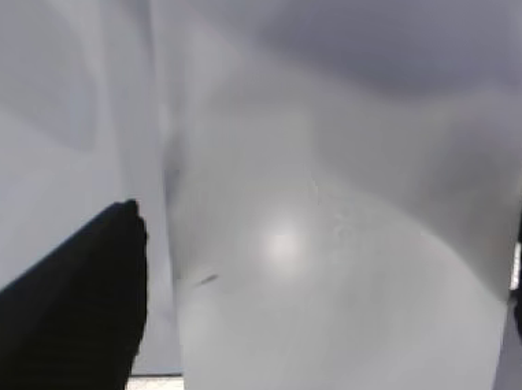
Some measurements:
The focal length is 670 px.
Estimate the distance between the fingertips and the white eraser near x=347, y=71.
around 3.3 cm

